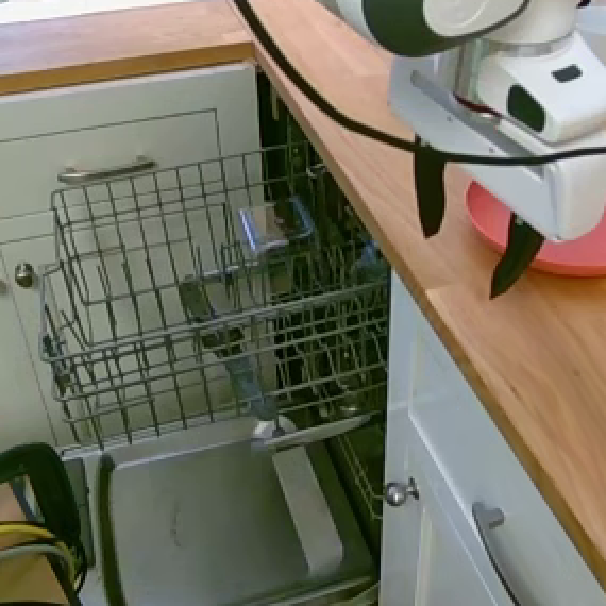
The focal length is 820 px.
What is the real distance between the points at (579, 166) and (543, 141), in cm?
2.7
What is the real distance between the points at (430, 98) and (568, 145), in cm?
13.7
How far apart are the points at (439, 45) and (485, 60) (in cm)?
8.0
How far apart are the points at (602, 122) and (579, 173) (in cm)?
3.5
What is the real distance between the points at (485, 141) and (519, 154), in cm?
3.1
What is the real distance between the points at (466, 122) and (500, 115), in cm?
4.1
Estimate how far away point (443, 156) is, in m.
0.65
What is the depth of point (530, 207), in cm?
56.1
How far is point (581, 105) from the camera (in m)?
0.50
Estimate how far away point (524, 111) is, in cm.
51.3
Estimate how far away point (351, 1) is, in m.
0.44
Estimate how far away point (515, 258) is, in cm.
60.7
